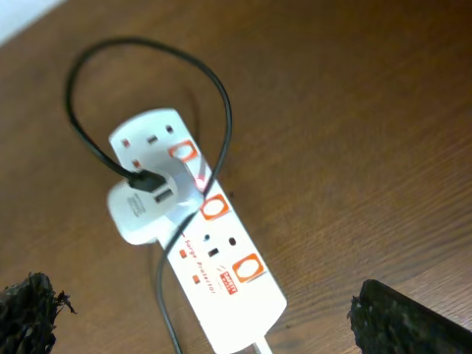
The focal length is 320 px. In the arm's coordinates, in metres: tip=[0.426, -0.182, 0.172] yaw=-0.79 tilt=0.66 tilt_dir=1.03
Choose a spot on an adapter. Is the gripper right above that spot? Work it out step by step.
Adapter: pixel (142, 208)
Spot straight below the gripper: (247, 262)
Error right in the image ≈ -0.073 m
Error up in the image ≈ 0.039 m
Image right, in the arm's axes = (cos(yaw), sin(yaw)) = (cos(-0.79), sin(-0.79)) = (0.704, -0.710)
Image up, in the arm's axes = (-sin(yaw), cos(yaw)) = (0.710, 0.704)
Move = error right × image right + error up × image up = -0.073 × (0.704, -0.710) + 0.039 × (0.710, 0.704) = (-0.024, 0.079) m
Goal = tip + move = (0.426, -0.182) + (-0.024, 0.079) = (0.402, -0.103) m
Distance to move = √((-0.024)² + 0.079²) = 0.083 m
Lined up (within 0.02 m)? 0.083 ≥ 0.02, so no
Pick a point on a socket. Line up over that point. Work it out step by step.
Socket: pixel (210, 250)
Spot straight below the gripper: (247, 262)
Error right in the image ≈ -0.028 m
Error up in the image ≈ 0.009 m
Image right, in the arm's axes = (cos(yaw), sin(yaw)) = (cos(-0.79), sin(-0.79)) = (0.704, -0.710)
Image up, in the arm's axes = (-sin(yaw), cos(yaw)) = (0.710, 0.704)
Move = error right × image right + error up × image up = -0.028 × (0.704, -0.710) + 0.009 × (0.710, 0.704) = (-0.013, 0.026) m
Goal = tip + move = (0.426, -0.182) + (-0.013, 0.026) = (0.413, -0.156) m
Distance to move = √((-0.013)² + 0.026²) = 0.029 m
Lined up to begin with (within 0.02 m)? 0.029 ≥ 0.02, so no
